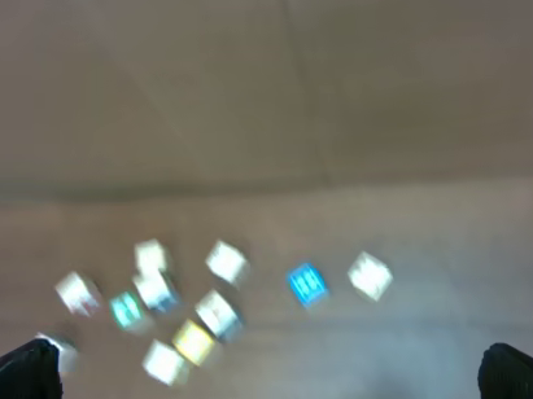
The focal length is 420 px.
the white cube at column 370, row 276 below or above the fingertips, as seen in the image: Above
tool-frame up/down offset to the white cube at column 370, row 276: Down: 0.163 m
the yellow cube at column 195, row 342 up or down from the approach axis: Down
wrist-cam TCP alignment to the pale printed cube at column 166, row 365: Left: 0.116 m and down: 0.252 m
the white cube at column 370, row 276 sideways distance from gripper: Right: 0.089 m
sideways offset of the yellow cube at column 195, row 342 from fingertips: Left: 0.088 m
